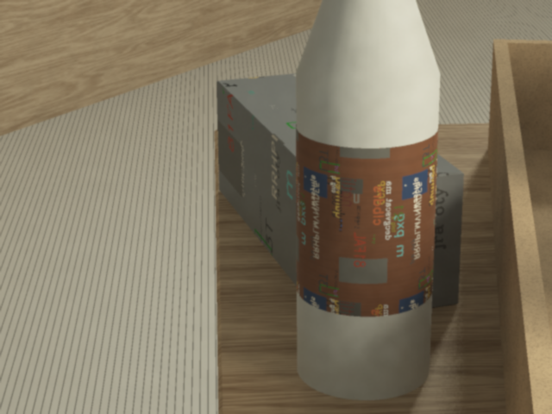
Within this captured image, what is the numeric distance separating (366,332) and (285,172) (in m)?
0.141

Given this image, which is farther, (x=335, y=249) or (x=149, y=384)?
(x=149, y=384)

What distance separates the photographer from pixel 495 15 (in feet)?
16.118

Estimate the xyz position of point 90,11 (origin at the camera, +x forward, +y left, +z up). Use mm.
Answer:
(3800, 530, 557)

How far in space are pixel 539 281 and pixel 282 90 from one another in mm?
299

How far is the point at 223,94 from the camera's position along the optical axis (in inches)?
30.85

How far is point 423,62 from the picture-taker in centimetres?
53.7

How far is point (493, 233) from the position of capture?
0.753m

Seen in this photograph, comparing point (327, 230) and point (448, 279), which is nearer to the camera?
point (327, 230)

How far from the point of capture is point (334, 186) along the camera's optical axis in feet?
1.791

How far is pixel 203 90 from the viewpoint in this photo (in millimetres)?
4016

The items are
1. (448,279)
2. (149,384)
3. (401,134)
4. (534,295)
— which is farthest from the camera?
(149,384)

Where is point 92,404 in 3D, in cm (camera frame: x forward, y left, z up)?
(224.2, 30.8, -33.2)

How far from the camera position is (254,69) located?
4.232 meters

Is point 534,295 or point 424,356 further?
point 424,356

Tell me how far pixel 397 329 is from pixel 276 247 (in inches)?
6.23

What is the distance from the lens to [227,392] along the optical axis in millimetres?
585

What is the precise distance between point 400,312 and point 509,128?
0.164m

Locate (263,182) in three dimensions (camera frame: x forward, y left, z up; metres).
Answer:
(0.724, 0.007, 0.013)

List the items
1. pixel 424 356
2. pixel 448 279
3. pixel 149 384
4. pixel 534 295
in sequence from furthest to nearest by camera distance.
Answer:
1. pixel 149 384
2. pixel 448 279
3. pixel 424 356
4. pixel 534 295

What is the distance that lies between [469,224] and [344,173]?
0.790ft

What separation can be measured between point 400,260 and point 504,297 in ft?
0.254

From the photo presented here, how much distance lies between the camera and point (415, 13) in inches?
21.16
